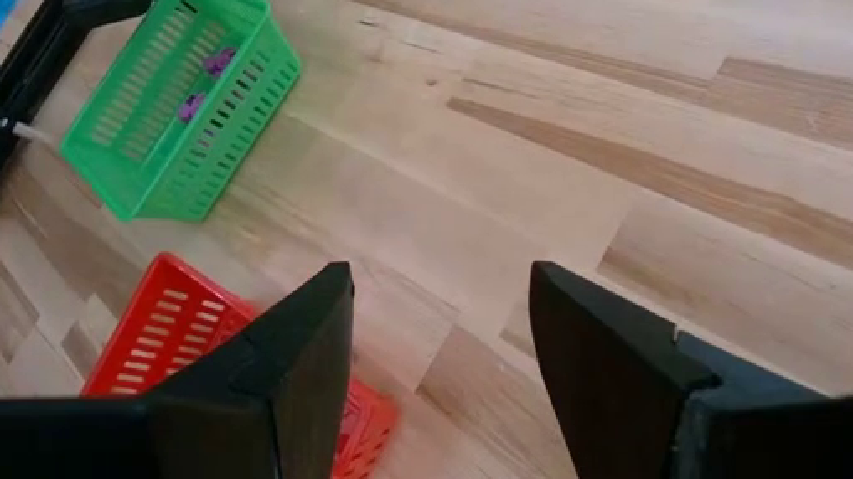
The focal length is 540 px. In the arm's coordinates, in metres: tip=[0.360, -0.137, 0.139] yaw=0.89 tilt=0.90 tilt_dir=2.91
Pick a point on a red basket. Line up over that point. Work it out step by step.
Red basket: at (183, 317)
Going straight down, the gripper lands at: (593, 360)
Error right in the picture ≈ -0.208 m
Error up in the picture ≈ 0.031 m
Picture right, in the arm's axes = (cos(yaw), sin(yaw)) = (cos(0.89), sin(0.89)) = (0.629, 0.777)
Picture up, in the arm's axes = (-sin(yaw), cos(yaw)) = (-0.777, 0.629)
Move = error right × picture right + error up × picture up = -0.208 × (0.629, 0.777) + 0.031 × (-0.777, 0.629) = (-0.155, -0.142) m
Target = tip + move = (0.360, -0.137) + (-0.155, -0.142) = (0.205, -0.279) m
Distance to move = √((-0.155)² + (-0.142)²) = 0.210 m
Already lined up (within 0.02 m)? 0.210 ≥ 0.02, so no
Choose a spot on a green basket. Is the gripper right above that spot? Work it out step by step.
Green basket: at (128, 116)
Going straight down, the gripper lands at: (593, 360)
Error right in the picture ≈ -0.284 m
Error up in the picture ≈ 0.178 m
Picture right, in the arm's axes = (cos(yaw), sin(yaw)) = (cos(0.89), sin(0.89)) = (0.629, 0.777)
Picture up, in the arm's axes = (-sin(yaw), cos(yaw)) = (-0.777, 0.629)
Move = error right × picture right + error up × picture up = -0.284 × (0.629, 0.777) + 0.178 × (-0.777, 0.629) = (-0.317, -0.109) m
Target = tip + move = (0.360, -0.137) + (-0.317, -0.109) = (0.043, -0.246) m
Distance to move = √((-0.317)² + (-0.109)²) = 0.335 m
Lined up (within 0.02 m)? 0.335 ≥ 0.02, so no
